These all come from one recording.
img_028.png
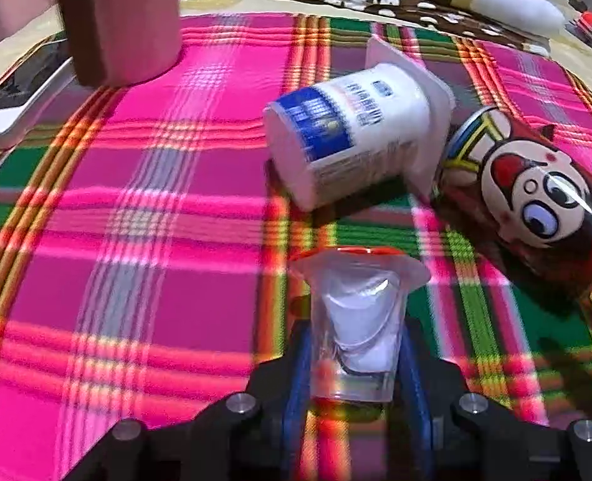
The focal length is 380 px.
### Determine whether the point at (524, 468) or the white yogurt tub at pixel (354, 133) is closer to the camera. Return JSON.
{"value": "point at (524, 468)"}

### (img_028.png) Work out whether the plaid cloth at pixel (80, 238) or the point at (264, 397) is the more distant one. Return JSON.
{"value": "plaid cloth at pixel (80, 238)"}

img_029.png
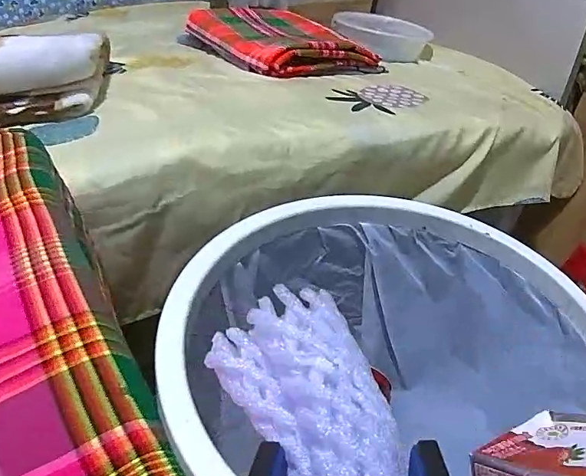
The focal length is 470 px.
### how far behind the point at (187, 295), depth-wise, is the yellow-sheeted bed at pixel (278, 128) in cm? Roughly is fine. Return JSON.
{"value_cm": 37}

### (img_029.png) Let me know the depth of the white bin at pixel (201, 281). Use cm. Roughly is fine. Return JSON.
{"value_cm": 22}

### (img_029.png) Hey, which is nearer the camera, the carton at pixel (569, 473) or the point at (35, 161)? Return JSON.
{"value": "carton at pixel (569, 473)"}

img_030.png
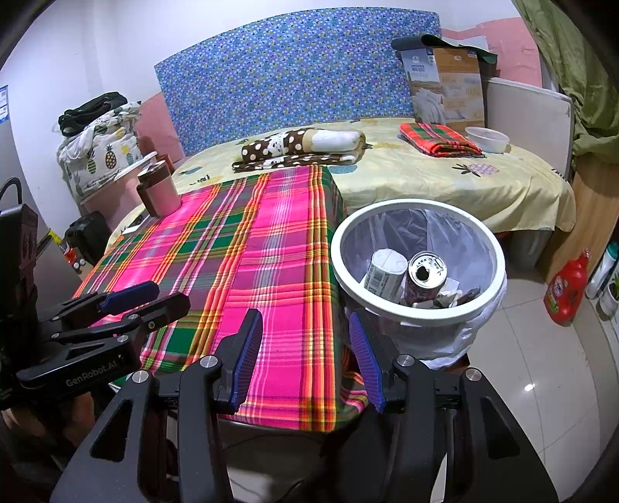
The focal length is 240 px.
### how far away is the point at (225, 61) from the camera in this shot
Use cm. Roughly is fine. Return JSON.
{"value_cm": 108}

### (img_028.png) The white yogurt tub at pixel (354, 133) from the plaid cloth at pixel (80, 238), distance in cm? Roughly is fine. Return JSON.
{"value_cm": 13}

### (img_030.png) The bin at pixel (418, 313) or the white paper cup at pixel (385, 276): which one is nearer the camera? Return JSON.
{"value": "bin"}

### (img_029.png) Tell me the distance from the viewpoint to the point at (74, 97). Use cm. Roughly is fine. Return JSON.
{"value_cm": 58}

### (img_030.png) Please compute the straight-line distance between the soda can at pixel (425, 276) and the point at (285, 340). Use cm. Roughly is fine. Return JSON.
{"value_cm": 17}

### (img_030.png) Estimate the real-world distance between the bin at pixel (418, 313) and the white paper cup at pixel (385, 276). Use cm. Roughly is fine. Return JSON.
{"value_cm": 7}

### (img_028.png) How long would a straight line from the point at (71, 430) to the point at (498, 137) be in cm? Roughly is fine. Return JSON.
{"value_cm": 20}

